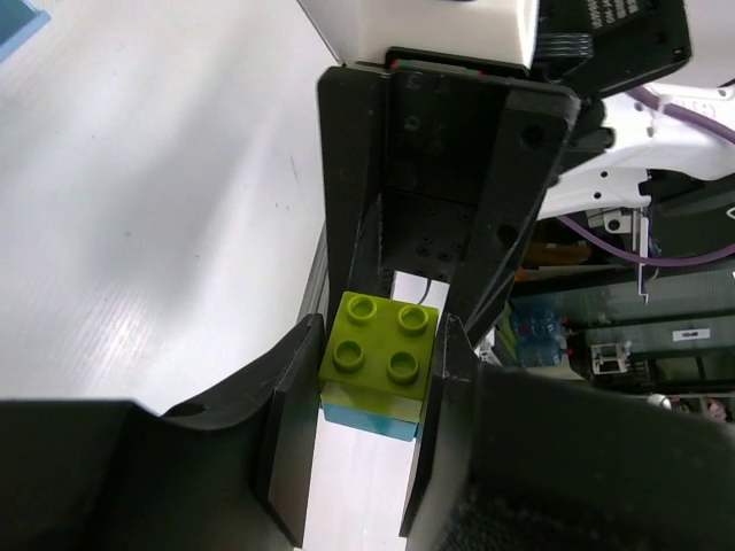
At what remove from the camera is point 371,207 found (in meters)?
0.174

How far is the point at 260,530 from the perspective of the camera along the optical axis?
72 millimetres

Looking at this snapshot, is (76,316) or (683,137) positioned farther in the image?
(683,137)

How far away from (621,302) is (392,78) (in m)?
4.628

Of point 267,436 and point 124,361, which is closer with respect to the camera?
point 267,436

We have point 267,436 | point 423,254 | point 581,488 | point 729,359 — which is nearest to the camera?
point 581,488

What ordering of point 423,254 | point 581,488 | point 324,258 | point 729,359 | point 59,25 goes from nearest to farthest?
point 581,488 < point 423,254 < point 59,25 < point 324,258 < point 729,359

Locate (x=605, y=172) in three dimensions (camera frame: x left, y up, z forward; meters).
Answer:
(-0.240, 0.108, 0.450)

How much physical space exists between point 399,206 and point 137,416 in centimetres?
16.2

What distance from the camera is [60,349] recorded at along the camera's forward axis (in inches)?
11.16

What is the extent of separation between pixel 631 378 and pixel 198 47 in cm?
518.6

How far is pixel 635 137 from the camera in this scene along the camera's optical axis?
0.993 feet

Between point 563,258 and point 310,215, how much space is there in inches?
149.49

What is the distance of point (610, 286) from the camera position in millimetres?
4073

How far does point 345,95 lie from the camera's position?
5.84 inches

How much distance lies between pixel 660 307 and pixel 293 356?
478.3 cm

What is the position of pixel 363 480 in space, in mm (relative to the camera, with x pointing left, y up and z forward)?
(5, -239, 535)

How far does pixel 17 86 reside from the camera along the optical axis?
28.7cm

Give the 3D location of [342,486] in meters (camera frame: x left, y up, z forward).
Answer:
(0.028, -0.230, 0.499)

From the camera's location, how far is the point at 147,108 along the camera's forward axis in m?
0.367

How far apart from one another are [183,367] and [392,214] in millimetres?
248

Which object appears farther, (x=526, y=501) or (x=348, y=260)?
(x=348, y=260)

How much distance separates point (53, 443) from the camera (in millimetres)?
32
